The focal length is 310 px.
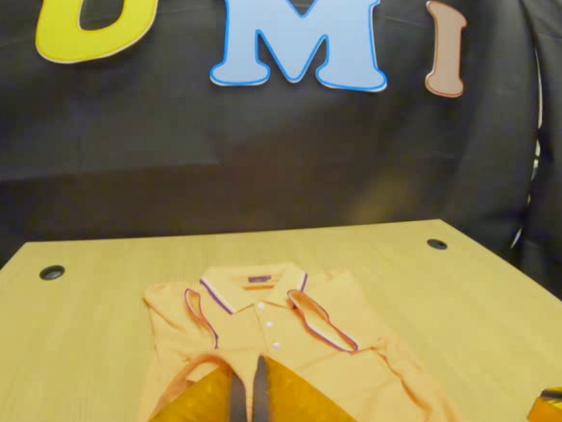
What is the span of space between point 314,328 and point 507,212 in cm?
65.5

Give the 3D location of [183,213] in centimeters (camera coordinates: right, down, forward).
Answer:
(-20.4, 0.6, 61.7)

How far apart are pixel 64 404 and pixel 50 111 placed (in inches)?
23.54

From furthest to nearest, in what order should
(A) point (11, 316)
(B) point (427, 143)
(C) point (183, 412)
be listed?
(B) point (427, 143) → (A) point (11, 316) → (C) point (183, 412)

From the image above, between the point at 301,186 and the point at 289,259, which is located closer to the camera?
the point at 289,259

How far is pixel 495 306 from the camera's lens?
1.351ft

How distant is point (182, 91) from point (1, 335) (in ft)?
1.897

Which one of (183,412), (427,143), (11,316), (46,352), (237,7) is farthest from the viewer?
(427,143)

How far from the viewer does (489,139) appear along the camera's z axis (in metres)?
0.586

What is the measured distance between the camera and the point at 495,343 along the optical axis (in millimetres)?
330

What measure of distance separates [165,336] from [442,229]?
0.678 meters

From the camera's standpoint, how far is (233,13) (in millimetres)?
482

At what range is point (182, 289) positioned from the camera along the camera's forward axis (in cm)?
42.3

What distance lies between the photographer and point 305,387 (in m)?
0.111

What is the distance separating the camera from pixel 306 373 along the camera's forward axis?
30.0 centimetres

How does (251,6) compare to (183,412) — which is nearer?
(183,412)

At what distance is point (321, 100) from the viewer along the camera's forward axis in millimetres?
592

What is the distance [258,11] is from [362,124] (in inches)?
13.57

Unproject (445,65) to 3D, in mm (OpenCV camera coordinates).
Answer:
(375, -368, 544)

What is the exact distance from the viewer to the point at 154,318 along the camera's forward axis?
362 mm

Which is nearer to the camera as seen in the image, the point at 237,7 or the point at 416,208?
the point at 237,7

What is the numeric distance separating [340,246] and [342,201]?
0.429ft

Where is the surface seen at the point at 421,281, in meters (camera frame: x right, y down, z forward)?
(0.252, 0.136, 0.494)
